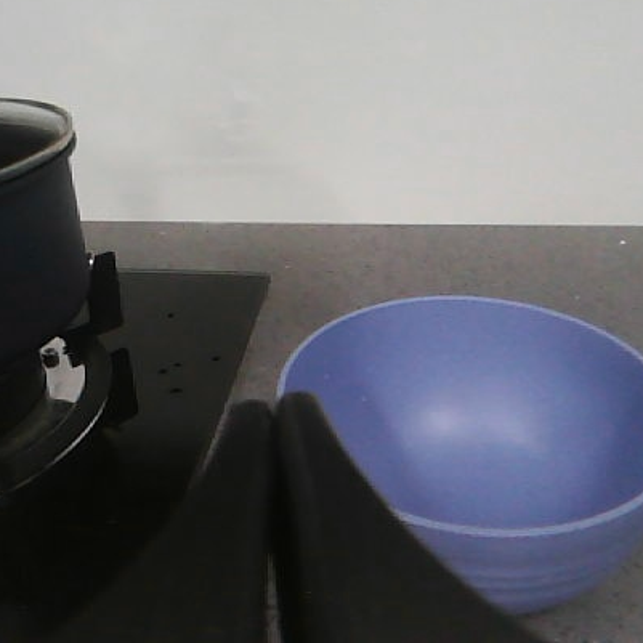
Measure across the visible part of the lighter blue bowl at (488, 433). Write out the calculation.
Real size ≈ 14.6 cm
Edge pixels: (384, 303), (635, 549)
Size in pixels = √((635 − 384)² + (549 − 303)²) = 351 px
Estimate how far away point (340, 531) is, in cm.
7.8
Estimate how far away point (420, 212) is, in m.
0.64
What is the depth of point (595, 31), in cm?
57.2
